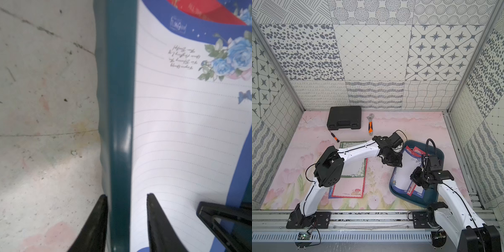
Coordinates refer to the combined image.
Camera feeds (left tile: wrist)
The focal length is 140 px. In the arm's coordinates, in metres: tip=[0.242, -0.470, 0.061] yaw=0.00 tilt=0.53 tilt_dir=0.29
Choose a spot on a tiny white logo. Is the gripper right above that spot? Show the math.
Tiny white logo: pixel (178, 26)
Going straight down, the gripper lands at: (106, 167)
Gap right in the picture ≈ 0.054 m
Gap up in the picture ≈ 0.107 m
Picture right, in the arm's axes = (cos(yaw), sin(yaw)) = (cos(0.00), sin(0.00)) = (1.000, 0.000)
Picture up, in the arm's axes = (-sin(yaw), cos(yaw)) = (0.000, 1.000)
Move = gap right × picture right + gap up × picture up = 0.054 × (1.000, 0.000) + 0.107 × (0.000, 1.000) = (0.054, 0.107) m
Goal = tip + move = (0.242, -0.470) + (0.054, 0.107) = (0.296, -0.363) m
Length of the move = √(0.054² + 0.107²) = 0.120 m
Lined up (within 0.02 m)? 0.120 ≥ 0.02, so no
